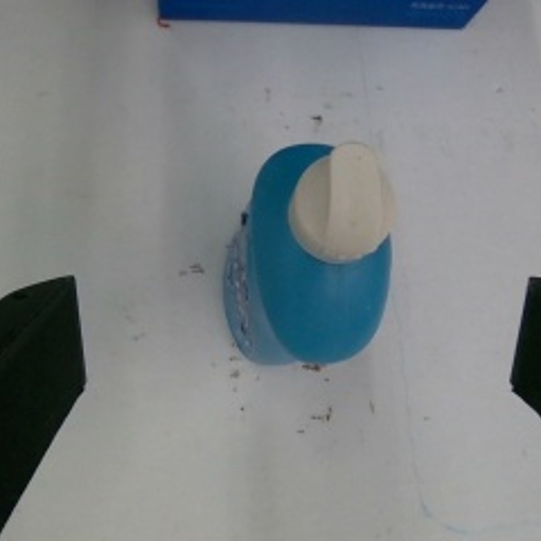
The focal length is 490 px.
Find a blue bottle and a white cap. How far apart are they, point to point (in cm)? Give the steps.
Blue bottle: at (309, 246), depth ≈ 15.6 cm
White cap: at (343, 199), depth ≈ 14.4 cm
Difference in the image plane ≈ 1.6 cm
Depth difference = 15.6 − 14.4 = 1.2 cm
Straight-line distance = √(difference in the image plane² + depth difference²) = √(1.6² + 1.2²) = 2.0 cm
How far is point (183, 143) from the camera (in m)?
0.348
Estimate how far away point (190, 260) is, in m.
0.334
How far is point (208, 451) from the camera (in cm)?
31.2
